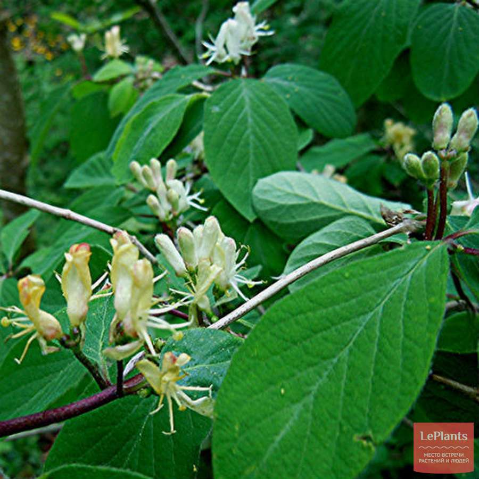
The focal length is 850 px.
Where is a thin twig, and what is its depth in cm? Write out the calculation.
Position in the image: (312, 267)
Opposite edges: (209, 326), (414, 221)
Size in the image = √((414 - 209)² + (326 - 221)²) = 230 px
Real size ≈ 3.7 cm
Depth = focal length × real size / size in the image = 850 × 3.7 / 230 = 13.7 cm
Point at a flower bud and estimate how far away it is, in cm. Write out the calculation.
Position in the image: (122, 271)
Opposite edges: (120, 320), (122, 231)
Size in the image = √((122 - 120)² + (320 - 231)²) = 89 px
Real size ≈ 1.2 cm
Depth = focal length × real size / size in the image = 850 × 1.2 / 89 = 11.5 cm
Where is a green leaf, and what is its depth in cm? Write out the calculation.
Position in the image: (311, 203)
Opposite edges: (254, 201), (405, 206)
Size in the image = √((405 - 254)² + (206 - 201)²) = 151 px
Real size ≈ 3.2 cm
Depth = focal length × real size / size in the image = 850 × 3.2 / 151 = 18.0 cm
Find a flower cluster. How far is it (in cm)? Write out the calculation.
Position in the image: (134, 302)
Opposite edges: (125, 232), (137, 349)
Size in the image = √((137 - 125)² + (349 - 232)²) = 118 px
Real size ≈ 1.6 cm
Depth = focal length × real size / size in the image = 850 × 1.6 / 118 = 11.5 cm
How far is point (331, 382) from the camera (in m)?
0.110
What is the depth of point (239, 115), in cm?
20.3
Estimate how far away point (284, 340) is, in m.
0.112
